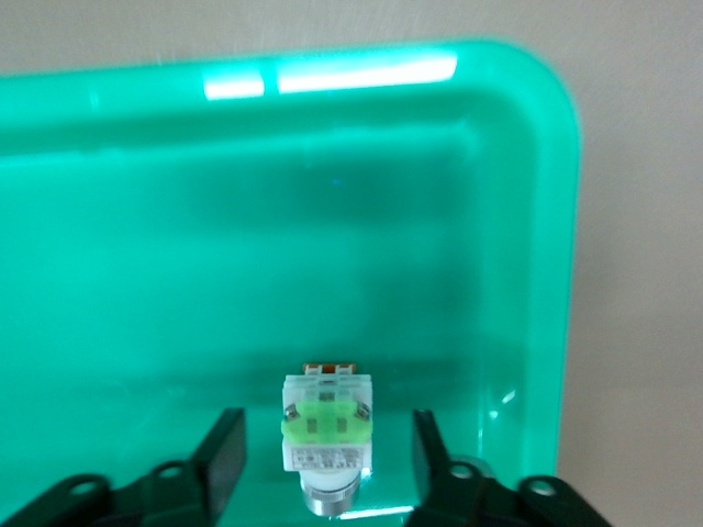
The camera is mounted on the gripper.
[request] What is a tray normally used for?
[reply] A tray is normally used for holding or carrying things.
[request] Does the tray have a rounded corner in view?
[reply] Yes, it does.
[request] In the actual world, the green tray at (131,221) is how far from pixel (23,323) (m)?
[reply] About 0.072 m.
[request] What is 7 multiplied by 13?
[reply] It's 91.
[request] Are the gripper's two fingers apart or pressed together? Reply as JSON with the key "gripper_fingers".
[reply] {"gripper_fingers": "apart"}
